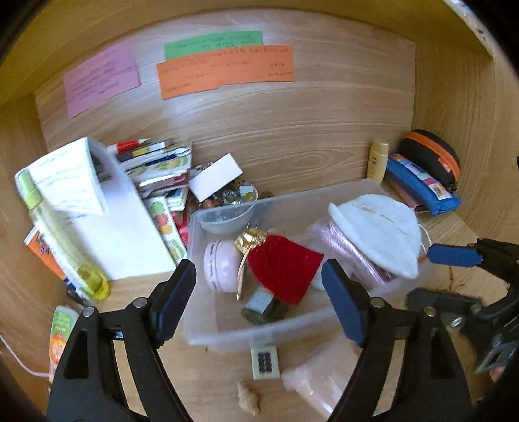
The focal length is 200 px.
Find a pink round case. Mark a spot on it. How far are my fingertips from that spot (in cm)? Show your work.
Where the fingertips would meet: pixel (259, 262), depth ≈ 13.1 cm
Pink round case: pixel (220, 266), depth ≈ 19.2 cm
Forward = object depth - fingertip depth = 19.2 - 13.1 = 6.1 cm
Right of the fingertips ≈ -3.9 cm
Down from the fingertips ≈ 2.1 cm
Straight-line distance = √(forward² + right² + down²) = √(6.1² + (-3.9)² + 2.1²) = 7.5 cm
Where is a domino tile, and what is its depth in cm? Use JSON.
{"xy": [264, 361], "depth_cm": 14.7}
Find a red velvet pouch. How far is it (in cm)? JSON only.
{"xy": [282, 266], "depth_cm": 18.9}
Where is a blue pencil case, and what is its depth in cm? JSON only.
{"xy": [421, 185], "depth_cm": 27.1}
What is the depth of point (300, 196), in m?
0.253
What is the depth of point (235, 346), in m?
0.153
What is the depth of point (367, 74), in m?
0.274
